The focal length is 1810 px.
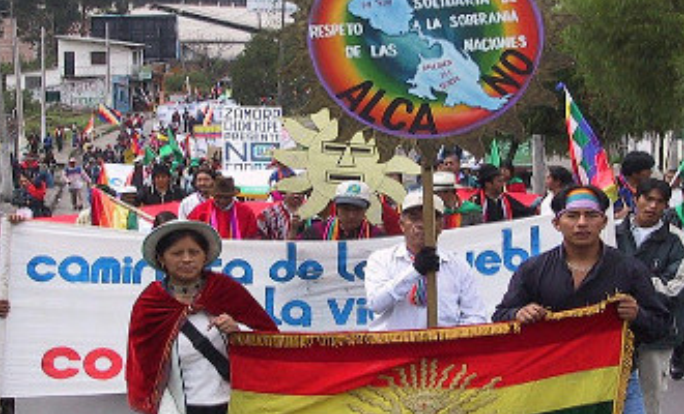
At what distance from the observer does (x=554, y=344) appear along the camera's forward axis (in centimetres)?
689

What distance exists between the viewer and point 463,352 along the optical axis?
270 inches

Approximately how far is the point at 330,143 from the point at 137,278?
4497mm

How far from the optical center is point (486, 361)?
6876mm

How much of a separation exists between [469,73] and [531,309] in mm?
1692

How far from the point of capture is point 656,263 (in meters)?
10.6

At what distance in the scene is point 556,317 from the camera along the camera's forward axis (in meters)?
6.83

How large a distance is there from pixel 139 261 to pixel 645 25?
30.5m

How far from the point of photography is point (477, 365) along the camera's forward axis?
6.87m

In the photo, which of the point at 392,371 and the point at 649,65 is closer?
the point at 392,371

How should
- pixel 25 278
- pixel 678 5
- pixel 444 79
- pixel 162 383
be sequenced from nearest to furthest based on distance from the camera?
pixel 162 383
pixel 444 79
pixel 25 278
pixel 678 5

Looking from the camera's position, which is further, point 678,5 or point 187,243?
point 678,5

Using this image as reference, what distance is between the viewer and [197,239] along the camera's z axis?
22.8 ft

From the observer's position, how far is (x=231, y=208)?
46.5ft

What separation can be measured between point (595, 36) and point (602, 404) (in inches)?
1364

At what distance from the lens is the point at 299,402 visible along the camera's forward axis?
6.89 m

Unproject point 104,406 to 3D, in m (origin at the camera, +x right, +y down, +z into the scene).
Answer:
(-1.69, 1.42, 12.93)

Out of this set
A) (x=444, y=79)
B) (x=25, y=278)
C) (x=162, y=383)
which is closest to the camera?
(x=162, y=383)

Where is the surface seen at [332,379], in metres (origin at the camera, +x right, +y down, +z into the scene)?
(-0.04, 0.66, 6.87)

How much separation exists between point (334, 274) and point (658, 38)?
3006 cm

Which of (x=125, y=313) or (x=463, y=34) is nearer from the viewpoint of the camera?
(x=463, y=34)

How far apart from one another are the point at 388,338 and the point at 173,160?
35.3m

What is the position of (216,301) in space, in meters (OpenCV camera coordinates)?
(-0.47, 0.36, 6.88)
